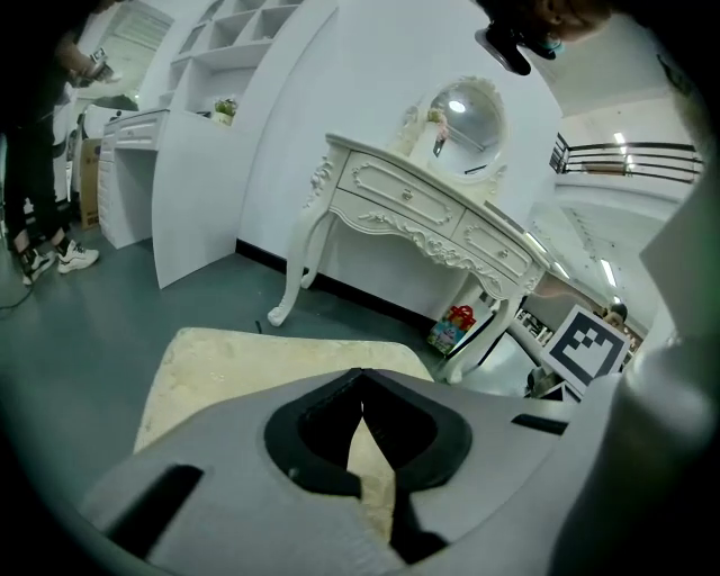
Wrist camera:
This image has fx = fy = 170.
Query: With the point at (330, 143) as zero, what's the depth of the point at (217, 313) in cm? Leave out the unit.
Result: 19
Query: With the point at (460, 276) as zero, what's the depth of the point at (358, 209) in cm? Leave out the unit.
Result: -53
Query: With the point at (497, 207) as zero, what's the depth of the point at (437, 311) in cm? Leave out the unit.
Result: 59
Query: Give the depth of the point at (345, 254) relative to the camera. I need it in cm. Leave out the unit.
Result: 101
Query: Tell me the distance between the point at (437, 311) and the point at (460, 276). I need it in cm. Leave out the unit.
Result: 29
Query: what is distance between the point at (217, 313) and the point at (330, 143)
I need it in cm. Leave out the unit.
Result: 78
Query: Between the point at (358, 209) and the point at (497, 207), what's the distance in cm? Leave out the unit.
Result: 58
